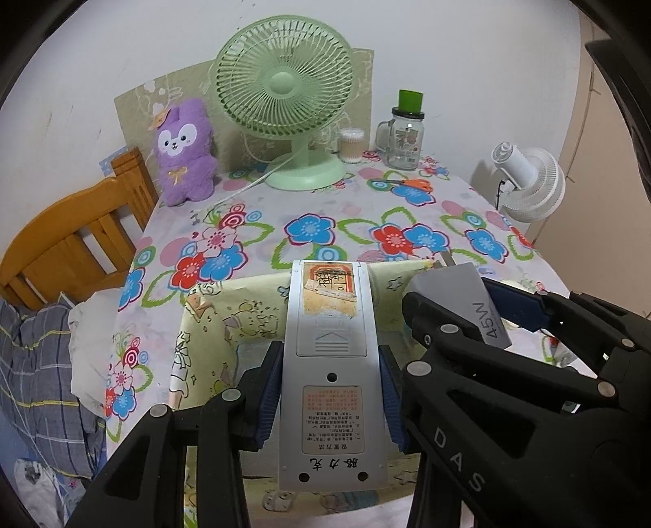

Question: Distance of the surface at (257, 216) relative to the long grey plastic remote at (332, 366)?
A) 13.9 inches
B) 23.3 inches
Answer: A)

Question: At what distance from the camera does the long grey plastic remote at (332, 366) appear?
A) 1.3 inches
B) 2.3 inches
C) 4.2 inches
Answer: C)

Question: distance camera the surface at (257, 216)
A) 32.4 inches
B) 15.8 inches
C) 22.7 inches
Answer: B)

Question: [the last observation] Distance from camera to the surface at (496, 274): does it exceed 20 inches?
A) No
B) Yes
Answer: A)

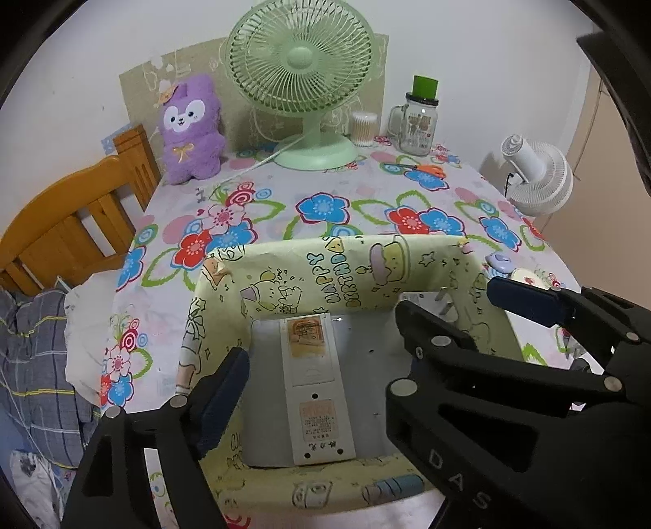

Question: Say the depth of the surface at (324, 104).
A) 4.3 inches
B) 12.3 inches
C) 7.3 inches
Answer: B)

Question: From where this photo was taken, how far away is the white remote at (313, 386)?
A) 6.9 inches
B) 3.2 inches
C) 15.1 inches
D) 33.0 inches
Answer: A)

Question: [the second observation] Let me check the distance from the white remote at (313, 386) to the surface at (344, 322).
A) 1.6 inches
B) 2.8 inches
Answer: B)

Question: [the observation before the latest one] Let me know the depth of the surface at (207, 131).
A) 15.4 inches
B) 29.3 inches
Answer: A)

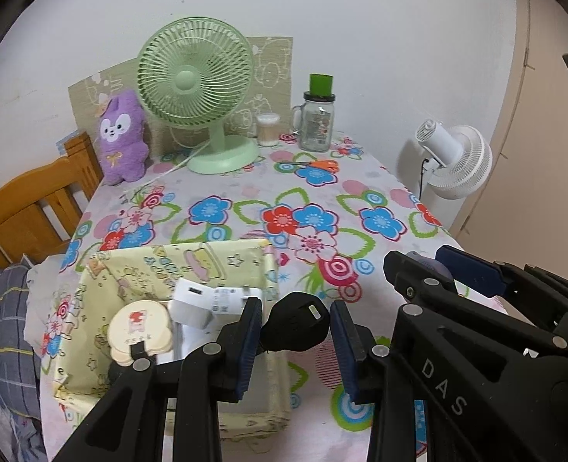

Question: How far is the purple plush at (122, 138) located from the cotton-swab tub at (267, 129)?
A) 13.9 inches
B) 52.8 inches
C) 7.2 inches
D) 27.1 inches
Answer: A)

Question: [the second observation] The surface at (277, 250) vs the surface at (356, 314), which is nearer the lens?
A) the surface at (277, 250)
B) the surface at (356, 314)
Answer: A)

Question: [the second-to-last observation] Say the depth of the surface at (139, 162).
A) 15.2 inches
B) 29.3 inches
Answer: A)

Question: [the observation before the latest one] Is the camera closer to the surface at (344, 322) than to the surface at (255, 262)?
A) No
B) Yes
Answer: A)

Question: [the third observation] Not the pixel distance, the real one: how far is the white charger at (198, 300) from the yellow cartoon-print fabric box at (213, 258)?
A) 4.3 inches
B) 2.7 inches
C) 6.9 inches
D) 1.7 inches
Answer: D)

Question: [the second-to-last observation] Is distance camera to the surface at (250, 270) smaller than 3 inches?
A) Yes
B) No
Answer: B)

